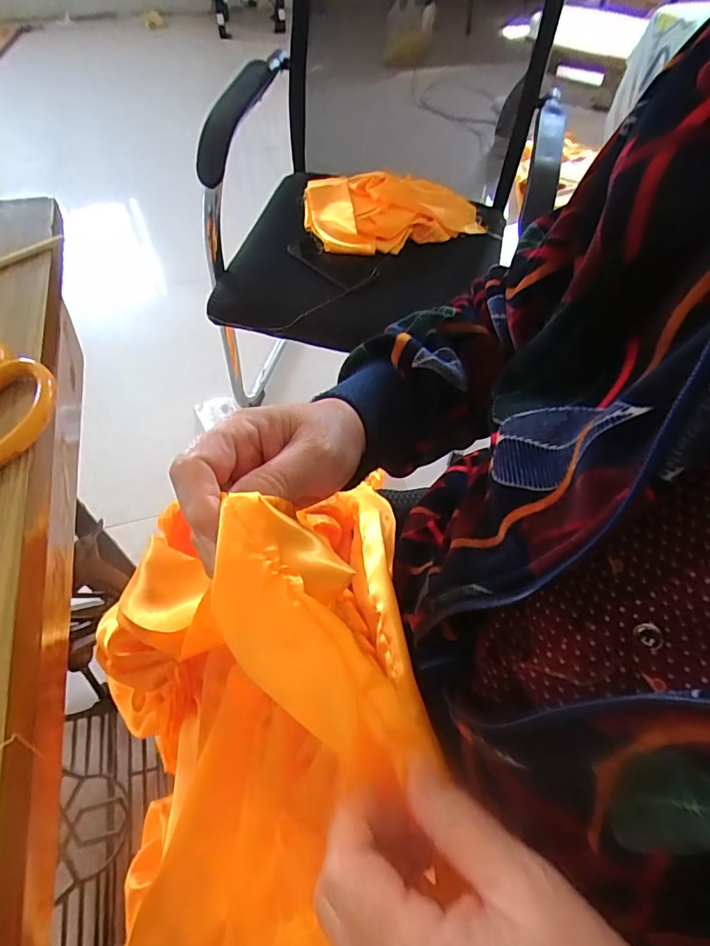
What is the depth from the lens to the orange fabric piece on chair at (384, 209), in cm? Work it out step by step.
Edge pixels: (303, 217), (476, 209)
Actual size across the view ≈ 32.3 cm
Size in the image = √((476 − 303)² + (217 − 209)²) = 173 px
Focal length ≈ 490 px
Distance = focal length × actual size ÷ size in the image = 490 × 32.3 ÷ 173 = 91.5 cm
